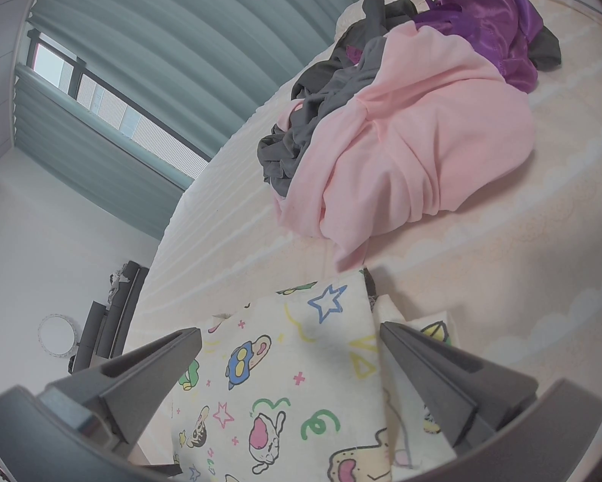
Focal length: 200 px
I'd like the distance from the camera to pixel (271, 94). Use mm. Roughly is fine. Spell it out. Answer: one thousand one hundred thirty-one millimetres
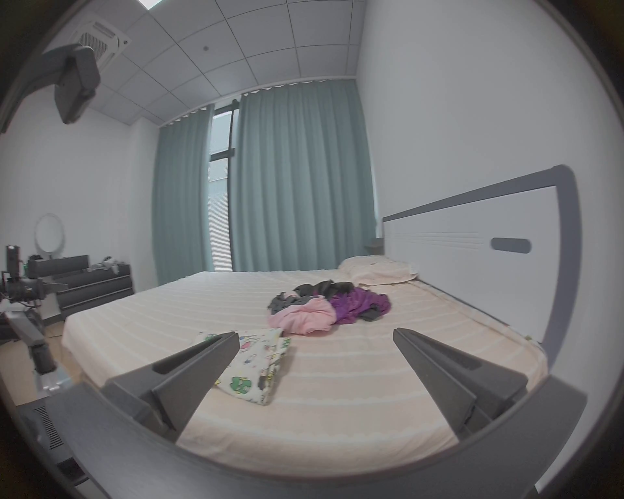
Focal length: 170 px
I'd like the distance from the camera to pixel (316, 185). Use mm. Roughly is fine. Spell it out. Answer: one thousand eight hundred thirty-six millimetres
